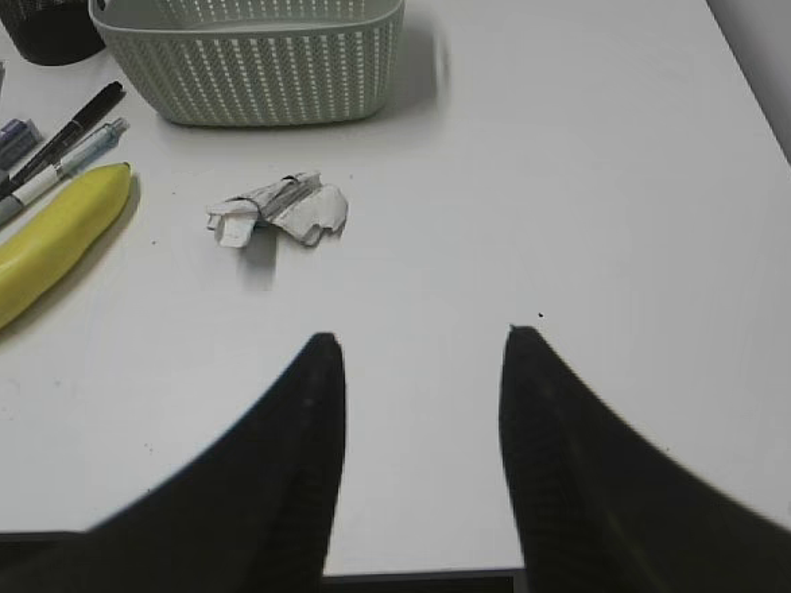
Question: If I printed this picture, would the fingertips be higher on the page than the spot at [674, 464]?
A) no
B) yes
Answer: B

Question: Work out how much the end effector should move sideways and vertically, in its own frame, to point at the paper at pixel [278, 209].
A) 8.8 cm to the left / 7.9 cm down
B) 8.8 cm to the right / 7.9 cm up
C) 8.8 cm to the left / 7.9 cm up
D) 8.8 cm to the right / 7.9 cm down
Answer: A

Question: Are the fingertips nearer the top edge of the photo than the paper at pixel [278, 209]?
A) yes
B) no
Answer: B

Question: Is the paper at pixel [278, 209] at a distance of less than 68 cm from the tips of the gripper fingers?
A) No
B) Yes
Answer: B

